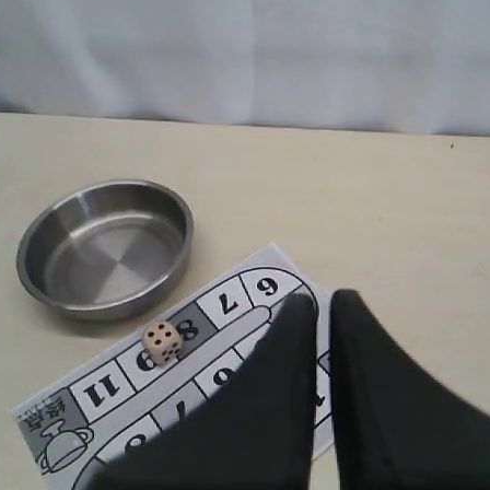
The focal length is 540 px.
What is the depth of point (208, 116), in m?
0.776
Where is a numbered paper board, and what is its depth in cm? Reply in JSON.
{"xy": [116, 401], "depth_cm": 49.6}
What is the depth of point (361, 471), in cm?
6.4
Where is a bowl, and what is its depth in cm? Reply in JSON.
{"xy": [103, 254], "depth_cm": 61.3}
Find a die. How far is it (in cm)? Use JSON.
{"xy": [162, 339], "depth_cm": 50.5}
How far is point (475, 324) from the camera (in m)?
0.541
